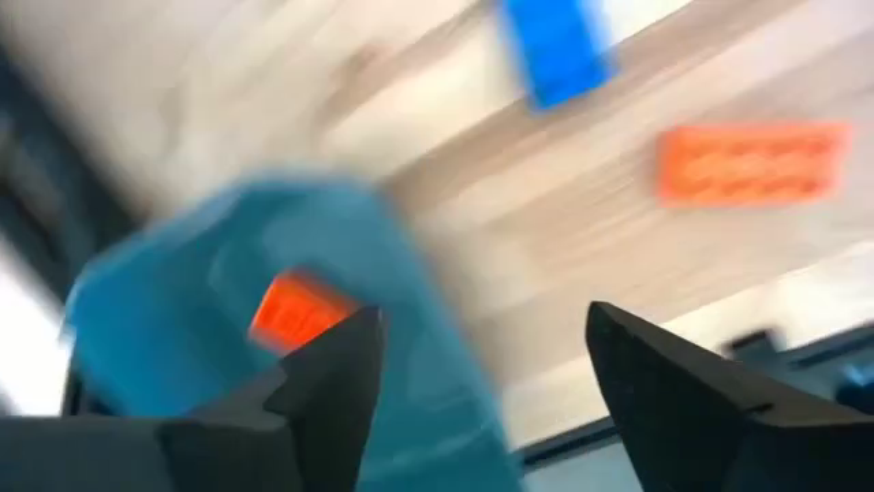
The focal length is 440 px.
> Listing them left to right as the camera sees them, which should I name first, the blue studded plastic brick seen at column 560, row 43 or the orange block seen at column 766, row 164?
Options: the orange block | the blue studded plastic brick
the blue studded plastic brick
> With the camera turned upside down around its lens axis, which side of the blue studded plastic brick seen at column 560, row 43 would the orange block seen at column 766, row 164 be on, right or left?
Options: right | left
left
